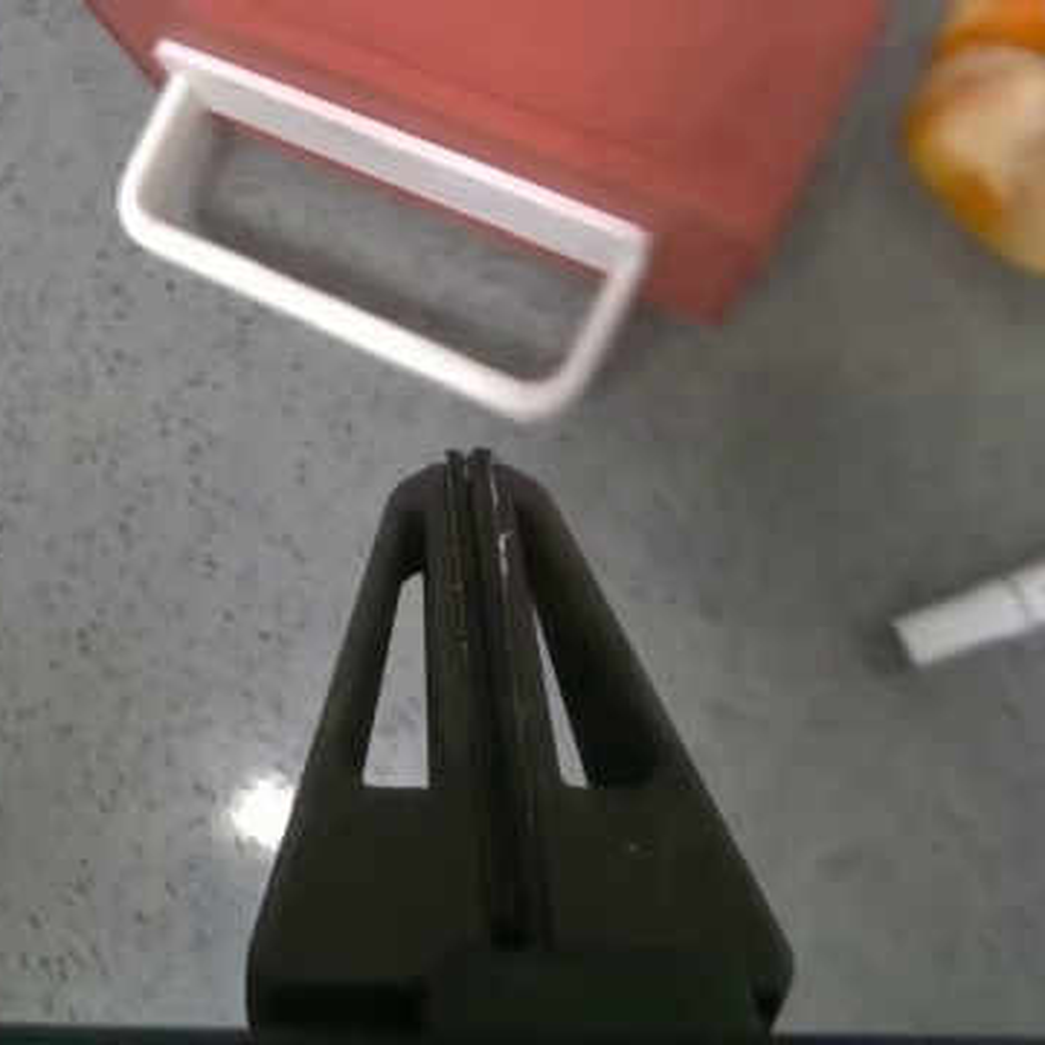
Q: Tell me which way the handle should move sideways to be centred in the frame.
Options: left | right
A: right
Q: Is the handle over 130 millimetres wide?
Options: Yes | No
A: No
